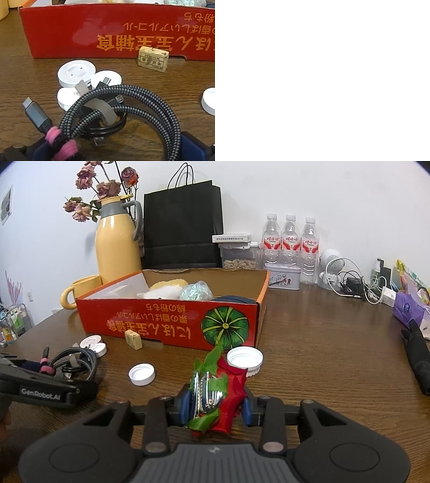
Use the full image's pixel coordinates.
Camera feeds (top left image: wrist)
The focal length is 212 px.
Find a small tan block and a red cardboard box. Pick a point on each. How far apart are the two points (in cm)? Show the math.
Small tan block: at (153, 60), depth ≈ 22.4 cm
Red cardboard box: at (149, 35), depth ≈ 22.4 cm
Gap across the image ≈ 2.7 cm
Depth gap = 22.4 - 22.4 = 0.0 cm
Total distance = √(gap across the image² + depth gap²) = √(2.7² + 0.0²) = 2.7 cm
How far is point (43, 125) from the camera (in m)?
0.130
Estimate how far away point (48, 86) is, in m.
0.214
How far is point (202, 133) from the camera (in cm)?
16.8
